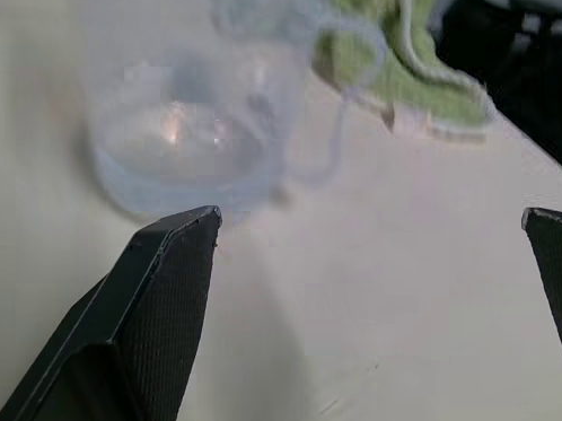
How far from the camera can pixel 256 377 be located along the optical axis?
0.472ft

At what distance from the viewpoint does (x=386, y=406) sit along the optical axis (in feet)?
0.483

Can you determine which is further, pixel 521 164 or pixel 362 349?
pixel 521 164

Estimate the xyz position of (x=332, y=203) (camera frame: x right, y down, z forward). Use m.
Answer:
(0.024, -0.003, 0.210)

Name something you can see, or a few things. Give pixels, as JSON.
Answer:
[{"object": "small clear jug", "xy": [186, 137]}]

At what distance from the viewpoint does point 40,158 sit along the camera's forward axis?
184mm

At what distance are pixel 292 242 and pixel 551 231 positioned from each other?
0.366 feet

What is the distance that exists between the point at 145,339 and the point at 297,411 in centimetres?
9.0

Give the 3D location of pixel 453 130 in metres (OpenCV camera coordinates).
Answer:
(0.119, -0.055, 0.299)

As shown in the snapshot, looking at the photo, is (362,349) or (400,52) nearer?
(362,349)

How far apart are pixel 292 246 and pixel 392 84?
178 mm

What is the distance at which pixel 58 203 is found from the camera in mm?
171

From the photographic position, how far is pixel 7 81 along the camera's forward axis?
0.699 feet

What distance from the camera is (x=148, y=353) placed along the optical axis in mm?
66

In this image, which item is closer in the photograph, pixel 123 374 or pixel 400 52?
pixel 123 374

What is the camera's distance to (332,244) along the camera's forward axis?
19.2 centimetres

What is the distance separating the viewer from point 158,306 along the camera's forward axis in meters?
0.070
